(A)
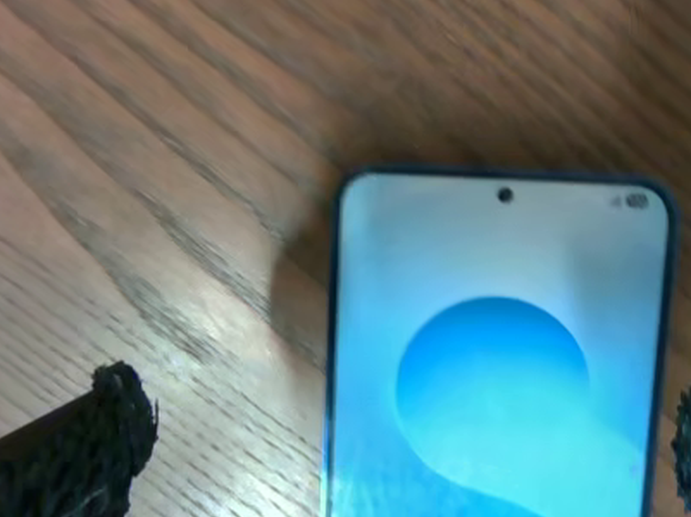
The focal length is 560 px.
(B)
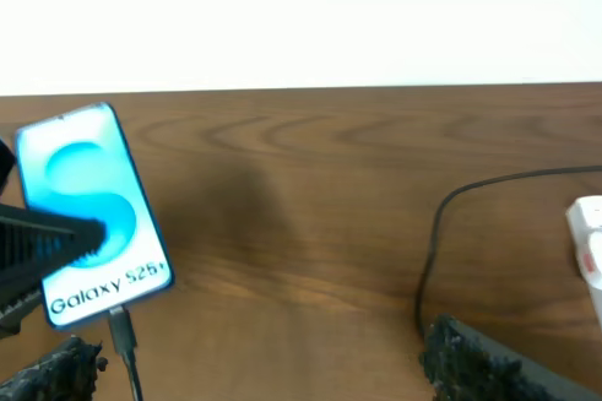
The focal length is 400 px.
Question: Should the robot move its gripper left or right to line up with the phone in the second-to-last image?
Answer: Right

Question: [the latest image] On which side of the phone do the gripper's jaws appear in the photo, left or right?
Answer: Right

